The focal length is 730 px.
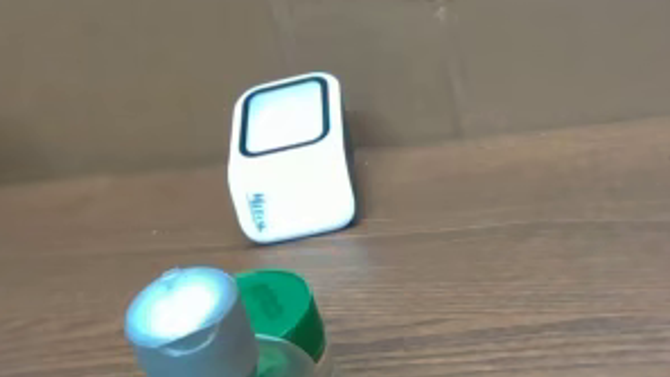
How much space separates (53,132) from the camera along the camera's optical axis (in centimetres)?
81.6

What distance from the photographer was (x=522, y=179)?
54.7 cm

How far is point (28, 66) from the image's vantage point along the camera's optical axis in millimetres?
780

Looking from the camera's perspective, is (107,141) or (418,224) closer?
(418,224)

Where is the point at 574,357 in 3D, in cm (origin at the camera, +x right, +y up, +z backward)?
(11.9, -8.5, -36.6)

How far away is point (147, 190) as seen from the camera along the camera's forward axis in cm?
72.6

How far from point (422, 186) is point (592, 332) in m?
0.222

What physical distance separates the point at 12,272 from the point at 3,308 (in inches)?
2.55

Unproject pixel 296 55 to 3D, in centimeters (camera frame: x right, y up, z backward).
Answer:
(-3.5, 12.0, -66.3)

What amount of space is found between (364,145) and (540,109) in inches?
6.43

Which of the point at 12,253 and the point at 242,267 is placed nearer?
the point at 242,267

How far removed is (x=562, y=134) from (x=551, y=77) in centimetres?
4.7

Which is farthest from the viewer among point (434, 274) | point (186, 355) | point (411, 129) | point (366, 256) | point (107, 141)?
point (107, 141)

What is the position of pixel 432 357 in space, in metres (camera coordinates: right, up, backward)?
(0.052, -0.091, -0.393)

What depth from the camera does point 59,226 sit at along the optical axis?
699 mm

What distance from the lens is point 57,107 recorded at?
2.604ft

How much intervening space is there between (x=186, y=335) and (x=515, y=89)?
48.3 cm

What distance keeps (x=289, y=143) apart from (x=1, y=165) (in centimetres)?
49.2

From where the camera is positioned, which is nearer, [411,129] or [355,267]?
[355,267]

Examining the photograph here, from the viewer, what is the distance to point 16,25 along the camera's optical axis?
2.487 ft

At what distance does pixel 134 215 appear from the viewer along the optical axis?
0.674 m

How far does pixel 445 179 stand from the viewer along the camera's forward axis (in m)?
0.580

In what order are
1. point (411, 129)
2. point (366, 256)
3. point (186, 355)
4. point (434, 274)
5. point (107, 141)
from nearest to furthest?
1. point (186, 355)
2. point (434, 274)
3. point (366, 256)
4. point (411, 129)
5. point (107, 141)
